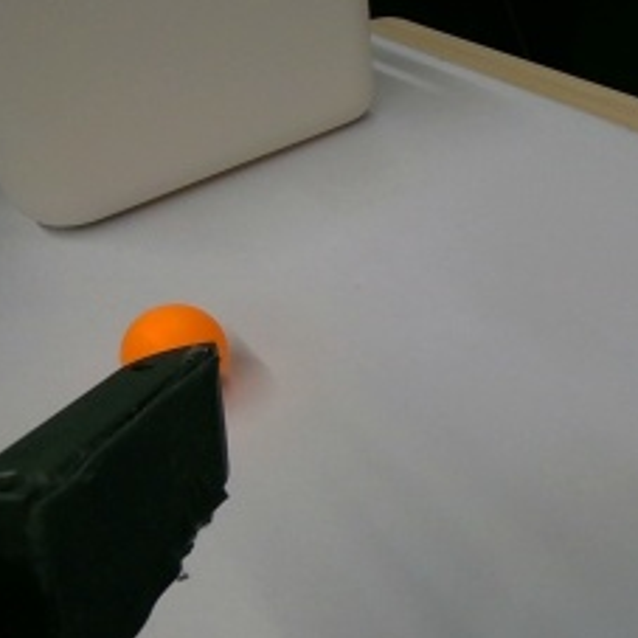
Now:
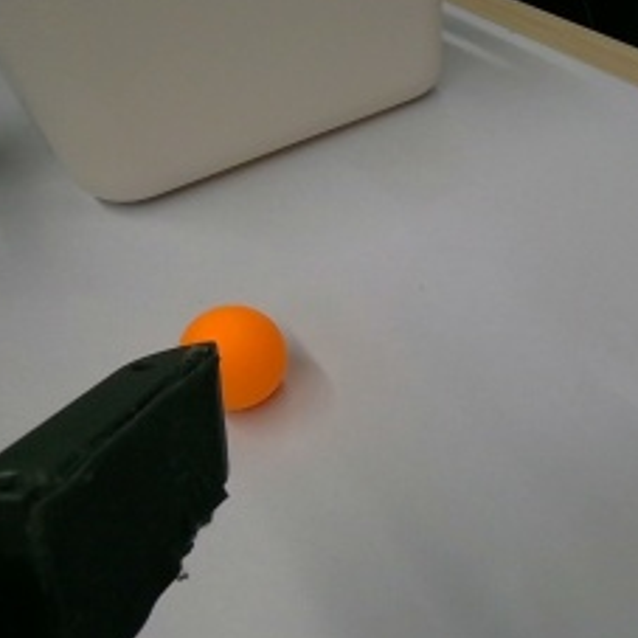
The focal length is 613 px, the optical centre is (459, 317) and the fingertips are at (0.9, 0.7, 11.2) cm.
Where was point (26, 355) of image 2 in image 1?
out of view
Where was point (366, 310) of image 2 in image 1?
[307, 311]
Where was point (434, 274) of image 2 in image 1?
[373, 276]
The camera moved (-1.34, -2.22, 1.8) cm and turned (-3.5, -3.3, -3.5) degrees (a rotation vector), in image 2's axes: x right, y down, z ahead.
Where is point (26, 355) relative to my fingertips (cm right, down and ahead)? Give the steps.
In image 1: out of view, so can't triangulate
Estimated depth ≈ 26.4 cm
Right of the camera ≈ -18.9 cm
Down from the camera ≈ 1.7 cm
From the fingertips = (right, down, depth) − fingertips = (-18.9, 1.7, 26.4) − (0.9, 0.7, 11.2) = (-19.8, 1.0, 15.2) cm
Is that point where the fingertips would close? no
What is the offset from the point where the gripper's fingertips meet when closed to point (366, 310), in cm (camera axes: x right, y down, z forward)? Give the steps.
In image 1: (307, 311)
Lens distortion: small
Corrected for the turn = (307, 311) rotated by (3.5, 3.3, 3.5) degrees = (345, 266)
Parallax in y = 266 − 310 = -44 px
Pixels from centre = 266 − 317 = -51 px
Depth = (focal length × move down − pixels from centre × move ahead) / parallax = (613 × (-2.22) − (-51) × 1.8) / (-44) = (-1360.86 − (-91.8)) / (-44) = -1269.06 / (-44) = 28.8 cm
Right of the camera = (x − centre x) × depth / focal length = (366 − 459) × 28.8 / 613 = -4.4 cm
Down from the camera = (y − centre y) × depth / focal length = (310 − 317) × 28.8 / 613 = -0.3 cm
From the fingertips = (right, down, depth) − fingertips = (-4.4, -0.3, 28.8) − (0.9, 0.7, 11.2) = (-5.3, -1.0, 17.6) cm
Is that point where the fingertips would close? no
